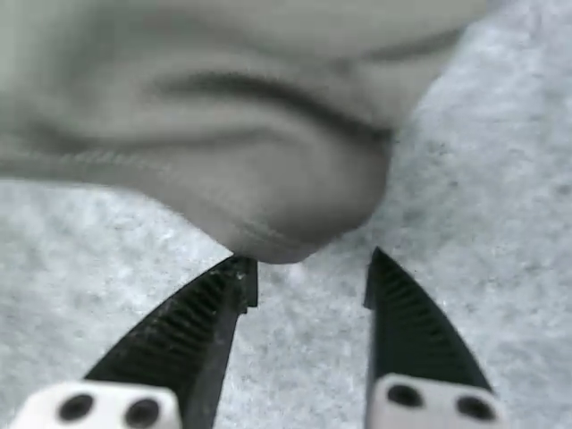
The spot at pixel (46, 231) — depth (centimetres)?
It's roughly 12.9 centimetres from the lens.
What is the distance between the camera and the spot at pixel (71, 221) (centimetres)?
12.5 centimetres, roughly.
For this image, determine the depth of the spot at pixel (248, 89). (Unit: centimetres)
It's about 9.6 centimetres away.
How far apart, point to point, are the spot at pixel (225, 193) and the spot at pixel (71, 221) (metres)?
About 0.054 metres apart.
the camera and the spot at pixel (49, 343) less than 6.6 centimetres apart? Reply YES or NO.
NO.
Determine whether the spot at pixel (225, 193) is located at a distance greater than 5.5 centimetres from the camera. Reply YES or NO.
YES.
